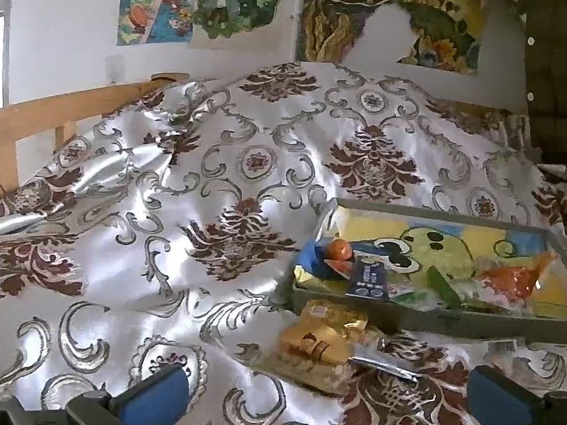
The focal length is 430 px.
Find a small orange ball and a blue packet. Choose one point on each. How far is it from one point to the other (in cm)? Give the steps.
Small orange ball: at (339, 248), depth ≈ 55.0 cm
Blue packet: at (369, 279), depth ≈ 47.3 cm
Difference across the image ≈ 4.8 cm
Depth difference = 55.0 − 47.3 = 7.7 cm
Total distance = √(difference across the image² + depth difference²) = √(4.8² + 7.7²) = 9.1 cm
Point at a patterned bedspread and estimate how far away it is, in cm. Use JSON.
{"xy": [104, 283], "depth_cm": 37.2}
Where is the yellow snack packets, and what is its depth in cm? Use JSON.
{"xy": [323, 343], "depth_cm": 34.8}
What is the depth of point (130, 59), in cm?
111.3
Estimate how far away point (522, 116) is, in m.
1.04
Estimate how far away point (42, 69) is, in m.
1.10
